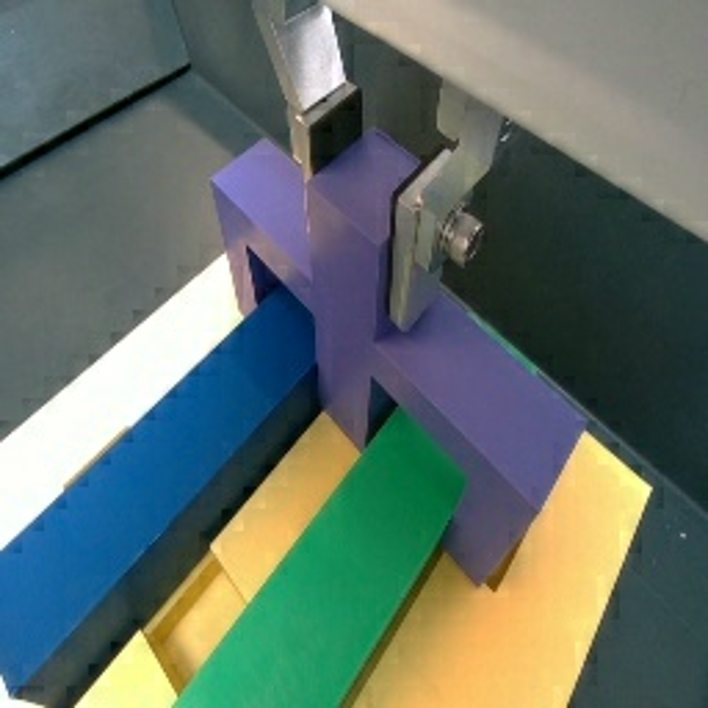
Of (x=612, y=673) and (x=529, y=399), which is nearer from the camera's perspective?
(x=529, y=399)

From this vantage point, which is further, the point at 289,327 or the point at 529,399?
the point at 289,327

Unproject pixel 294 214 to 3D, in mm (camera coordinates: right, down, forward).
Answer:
(-22, -44, 181)

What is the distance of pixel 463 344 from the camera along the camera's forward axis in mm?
152

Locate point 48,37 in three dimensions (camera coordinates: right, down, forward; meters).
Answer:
(-0.260, -0.207, 0.373)

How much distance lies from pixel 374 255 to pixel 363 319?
26mm

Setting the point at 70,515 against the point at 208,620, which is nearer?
the point at 70,515

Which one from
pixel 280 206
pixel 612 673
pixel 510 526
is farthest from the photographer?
pixel 612 673

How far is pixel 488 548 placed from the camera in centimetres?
15.8

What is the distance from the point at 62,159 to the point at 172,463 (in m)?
0.316

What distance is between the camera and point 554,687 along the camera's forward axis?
0.159 metres

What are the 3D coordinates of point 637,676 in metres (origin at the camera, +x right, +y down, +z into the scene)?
(0.143, 0.119, 0.210)

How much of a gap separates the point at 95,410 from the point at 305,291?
113 millimetres

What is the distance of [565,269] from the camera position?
0.837 feet

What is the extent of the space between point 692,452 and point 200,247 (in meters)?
0.335

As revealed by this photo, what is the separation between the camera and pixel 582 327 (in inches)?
10.28

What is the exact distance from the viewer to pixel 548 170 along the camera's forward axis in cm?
23.3

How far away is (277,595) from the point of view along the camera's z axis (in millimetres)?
145

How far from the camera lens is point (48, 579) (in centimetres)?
14.4

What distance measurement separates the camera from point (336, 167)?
0.140 m

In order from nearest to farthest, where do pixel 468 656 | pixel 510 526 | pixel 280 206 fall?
pixel 510 526 → pixel 468 656 → pixel 280 206

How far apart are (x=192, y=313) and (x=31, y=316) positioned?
148 millimetres

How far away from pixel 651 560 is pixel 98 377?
30.1 centimetres
